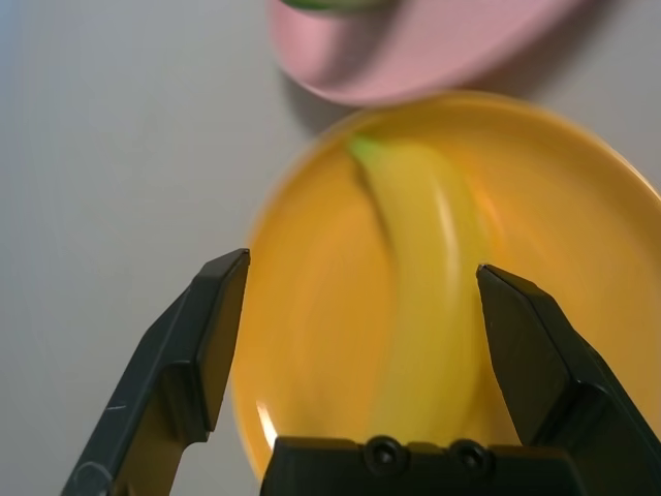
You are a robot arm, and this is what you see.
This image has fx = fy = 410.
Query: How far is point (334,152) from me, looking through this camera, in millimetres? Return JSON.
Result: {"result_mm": 207}
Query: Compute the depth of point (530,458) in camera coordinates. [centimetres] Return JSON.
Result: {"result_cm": 6.0}
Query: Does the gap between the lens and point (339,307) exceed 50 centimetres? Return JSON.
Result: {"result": false}
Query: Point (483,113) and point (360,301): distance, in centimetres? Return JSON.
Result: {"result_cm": 10.2}
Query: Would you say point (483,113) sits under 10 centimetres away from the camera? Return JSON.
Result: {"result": false}
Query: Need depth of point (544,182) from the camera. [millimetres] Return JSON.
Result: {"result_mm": 161}
